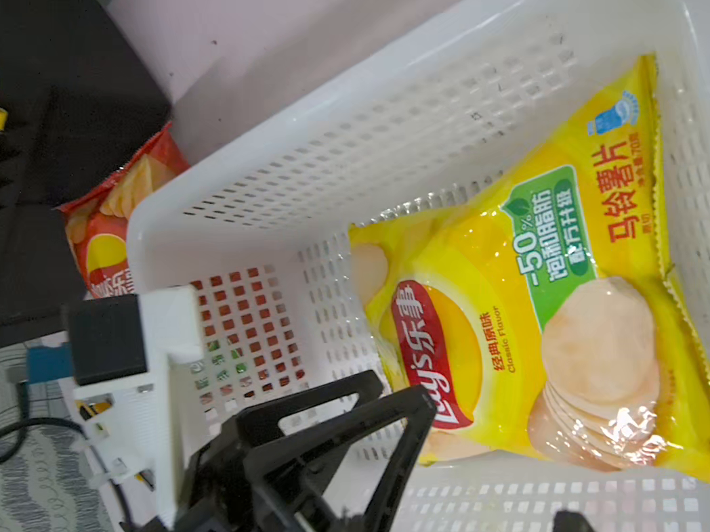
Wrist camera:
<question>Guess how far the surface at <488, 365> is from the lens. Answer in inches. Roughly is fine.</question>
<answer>8 inches</answer>
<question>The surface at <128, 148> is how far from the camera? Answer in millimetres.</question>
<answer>463 millimetres</answer>
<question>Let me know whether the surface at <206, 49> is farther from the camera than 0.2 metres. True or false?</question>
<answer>true</answer>
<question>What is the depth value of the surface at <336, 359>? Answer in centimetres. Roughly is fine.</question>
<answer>37 centimetres</answer>
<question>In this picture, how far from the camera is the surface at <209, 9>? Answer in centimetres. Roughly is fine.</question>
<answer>42 centimetres</answer>
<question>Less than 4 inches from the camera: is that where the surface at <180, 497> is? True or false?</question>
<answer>false</answer>
